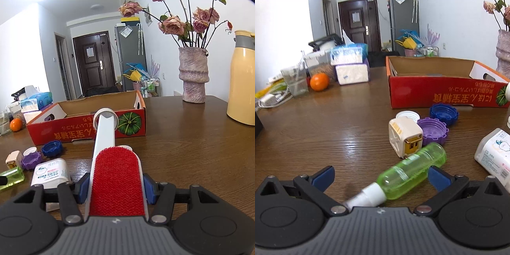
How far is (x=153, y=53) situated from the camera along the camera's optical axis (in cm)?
215.5

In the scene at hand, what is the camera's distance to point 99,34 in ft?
12.921

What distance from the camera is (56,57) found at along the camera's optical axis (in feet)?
9.518

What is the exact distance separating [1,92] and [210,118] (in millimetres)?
3777

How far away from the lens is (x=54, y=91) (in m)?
2.771

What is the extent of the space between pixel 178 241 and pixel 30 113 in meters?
0.642

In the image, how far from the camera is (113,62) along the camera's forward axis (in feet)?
14.342

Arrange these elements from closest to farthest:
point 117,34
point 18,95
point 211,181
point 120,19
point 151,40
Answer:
point 211,181 < point 18,95 < point 151,40 < point 117,34 < point 120,19

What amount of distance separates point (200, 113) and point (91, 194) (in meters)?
0.477

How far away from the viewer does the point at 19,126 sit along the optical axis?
518 millimetres

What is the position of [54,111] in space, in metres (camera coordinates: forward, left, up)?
(0.496, 0.271, 0.063)

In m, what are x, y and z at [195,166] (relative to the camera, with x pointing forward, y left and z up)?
(0.238, -0.125, -0.068)

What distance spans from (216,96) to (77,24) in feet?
15.635

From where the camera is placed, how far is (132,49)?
2.753m

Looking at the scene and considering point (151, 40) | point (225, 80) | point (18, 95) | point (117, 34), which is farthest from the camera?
point (117, 34)

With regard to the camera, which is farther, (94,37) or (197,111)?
(94,37)

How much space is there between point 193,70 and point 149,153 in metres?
0.421

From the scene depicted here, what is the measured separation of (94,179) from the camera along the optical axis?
0.111 metres

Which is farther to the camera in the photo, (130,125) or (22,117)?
(22,117)

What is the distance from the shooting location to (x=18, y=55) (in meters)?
2.116

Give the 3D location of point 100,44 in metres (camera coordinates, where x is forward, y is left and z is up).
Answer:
(4.099, 0.793, 2.684)

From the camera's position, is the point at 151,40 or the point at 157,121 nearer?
the point at 157,121

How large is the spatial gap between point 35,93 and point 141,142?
54.0 centimetres
